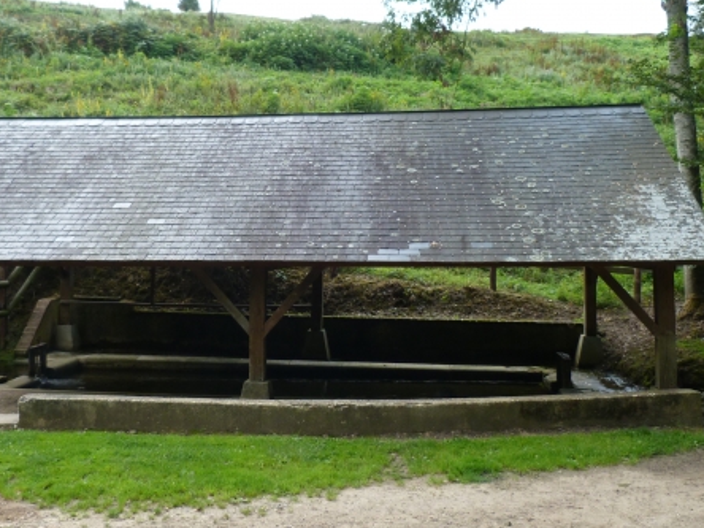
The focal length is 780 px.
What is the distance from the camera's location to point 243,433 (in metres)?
7.54

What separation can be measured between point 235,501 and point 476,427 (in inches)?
110

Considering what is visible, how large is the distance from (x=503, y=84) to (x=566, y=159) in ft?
48.3

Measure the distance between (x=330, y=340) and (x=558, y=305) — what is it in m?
4.30

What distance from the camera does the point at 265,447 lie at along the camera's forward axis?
6.95 meters

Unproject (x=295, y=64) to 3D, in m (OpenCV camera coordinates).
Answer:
(-1.85, -6.56, 25.28)

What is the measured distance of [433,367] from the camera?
11.1 m

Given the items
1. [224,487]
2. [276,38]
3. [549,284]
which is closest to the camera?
[224,487]

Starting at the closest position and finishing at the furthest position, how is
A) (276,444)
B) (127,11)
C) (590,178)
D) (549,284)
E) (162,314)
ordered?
(276,444), (590,178), (162,314), (549,284), (127,11)

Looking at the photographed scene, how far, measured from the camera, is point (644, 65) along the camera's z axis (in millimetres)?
11210

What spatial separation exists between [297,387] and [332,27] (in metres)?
23.5

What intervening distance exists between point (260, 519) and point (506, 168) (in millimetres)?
5471

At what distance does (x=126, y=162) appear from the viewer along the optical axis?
9897mm

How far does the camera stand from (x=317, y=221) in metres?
8.58

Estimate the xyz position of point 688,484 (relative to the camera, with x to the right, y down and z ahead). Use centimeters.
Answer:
(257, 168, 633)

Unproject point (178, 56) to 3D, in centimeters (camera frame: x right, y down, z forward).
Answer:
(-578, -692, 2535)

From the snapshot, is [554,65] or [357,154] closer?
[357,154]

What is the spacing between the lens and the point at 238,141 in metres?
10.2

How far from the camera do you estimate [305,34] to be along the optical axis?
27118 millimetres

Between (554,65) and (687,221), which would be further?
(554,65)

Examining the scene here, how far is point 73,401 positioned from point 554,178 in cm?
576

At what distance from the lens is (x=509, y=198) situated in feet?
29.0

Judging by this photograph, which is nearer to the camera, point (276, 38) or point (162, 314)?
point (162, 314)
